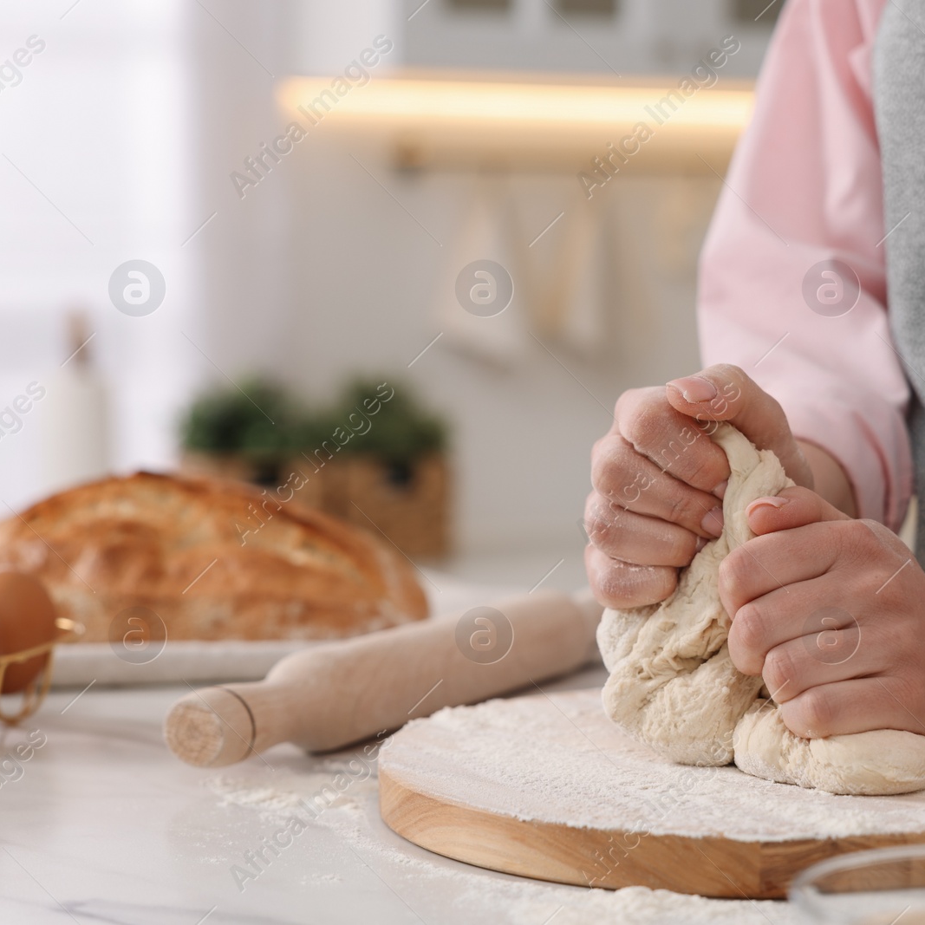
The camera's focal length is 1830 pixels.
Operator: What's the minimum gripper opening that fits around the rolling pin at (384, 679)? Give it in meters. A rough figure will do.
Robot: I'd say 0.05 meters.
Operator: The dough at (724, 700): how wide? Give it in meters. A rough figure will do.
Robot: I'd put it at 0.13 meters.
